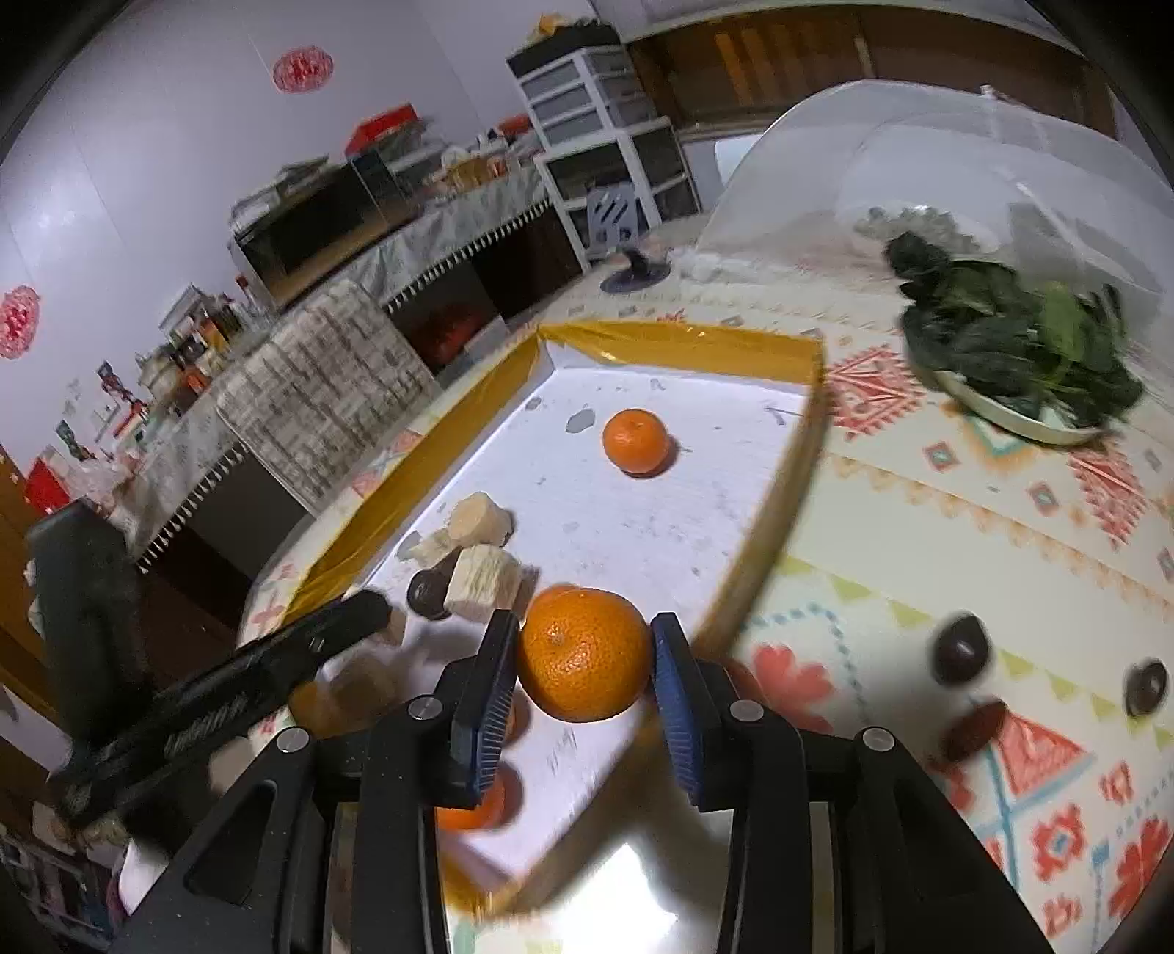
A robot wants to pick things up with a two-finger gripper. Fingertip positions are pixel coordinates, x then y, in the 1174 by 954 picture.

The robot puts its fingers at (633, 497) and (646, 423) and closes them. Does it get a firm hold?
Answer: Yes

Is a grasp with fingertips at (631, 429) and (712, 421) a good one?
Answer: No

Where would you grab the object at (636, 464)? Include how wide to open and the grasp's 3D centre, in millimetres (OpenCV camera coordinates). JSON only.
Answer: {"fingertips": [[582, 465], [703, 450]], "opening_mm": 73, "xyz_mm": [35, -29, 258]}

